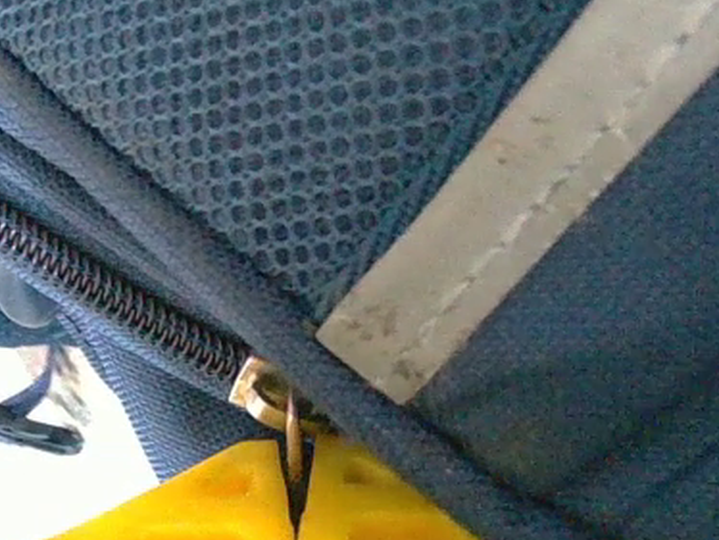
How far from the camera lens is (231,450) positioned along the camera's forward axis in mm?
89

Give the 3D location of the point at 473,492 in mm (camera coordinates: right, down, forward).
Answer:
(10, 20, 73)

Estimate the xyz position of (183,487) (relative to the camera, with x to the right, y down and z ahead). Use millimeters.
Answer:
(-19, 23, 80)

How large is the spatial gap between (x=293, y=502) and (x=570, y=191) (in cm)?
4.3

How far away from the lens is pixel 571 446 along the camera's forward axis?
7.3 centimetres

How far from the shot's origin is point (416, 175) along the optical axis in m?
0.07

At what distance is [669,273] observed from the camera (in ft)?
0.22

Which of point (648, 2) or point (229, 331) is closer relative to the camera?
point (648, 2)

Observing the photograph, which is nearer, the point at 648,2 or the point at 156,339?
the point at 648,2

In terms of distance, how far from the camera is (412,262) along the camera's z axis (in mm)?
71

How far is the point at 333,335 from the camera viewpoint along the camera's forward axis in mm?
74

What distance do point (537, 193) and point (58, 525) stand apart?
258 mm

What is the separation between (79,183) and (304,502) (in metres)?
0.04

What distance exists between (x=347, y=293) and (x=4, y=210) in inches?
1.69

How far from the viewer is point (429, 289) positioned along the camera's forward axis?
0.07 metres

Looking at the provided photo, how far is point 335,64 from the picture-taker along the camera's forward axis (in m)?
0.07

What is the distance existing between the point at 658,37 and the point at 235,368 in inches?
2.09

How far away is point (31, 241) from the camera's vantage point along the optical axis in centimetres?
8.4

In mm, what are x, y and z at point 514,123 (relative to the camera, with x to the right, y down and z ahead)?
(13, -13, 66)

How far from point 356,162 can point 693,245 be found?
0.098ft
